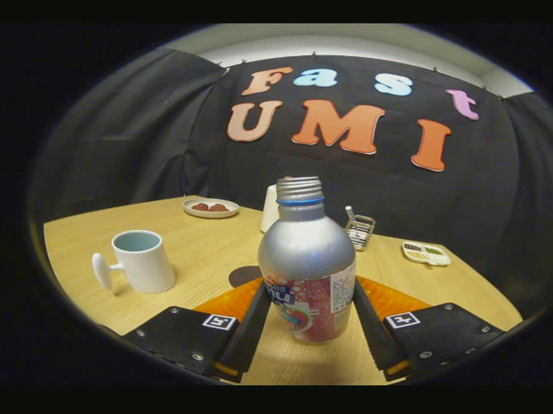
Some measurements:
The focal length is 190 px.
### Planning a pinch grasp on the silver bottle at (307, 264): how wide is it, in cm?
~5.8 centimeters

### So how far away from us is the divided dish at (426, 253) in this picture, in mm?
~538 millimeters

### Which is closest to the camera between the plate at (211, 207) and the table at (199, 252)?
The table

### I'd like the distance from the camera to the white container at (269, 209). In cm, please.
~53.5 centimeters

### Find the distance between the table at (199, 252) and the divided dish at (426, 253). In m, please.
~0.650 meters

